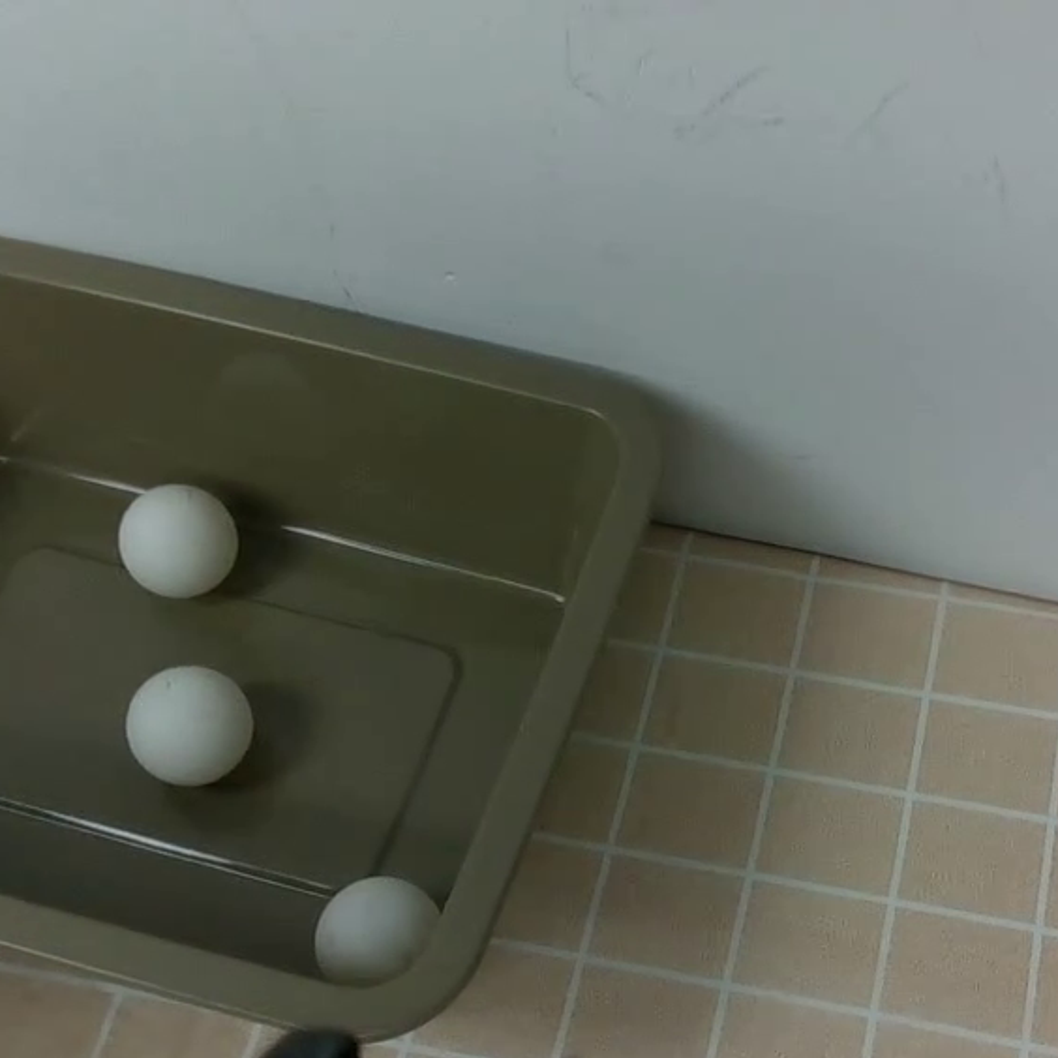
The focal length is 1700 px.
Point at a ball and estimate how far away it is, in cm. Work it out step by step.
Location: (184, 725)
Edge pixels: (126, 725), (252, 725)
Size in the image = 252 - 126 = 126 px
True size ≈ 4.0 cm
Distance from the camera = focal length * true size / size in the image = 1700 * 4.0 / 126 = 54.0 cm
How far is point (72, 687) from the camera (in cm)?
60.7
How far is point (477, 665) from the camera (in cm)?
60.5
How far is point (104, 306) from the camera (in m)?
0.576
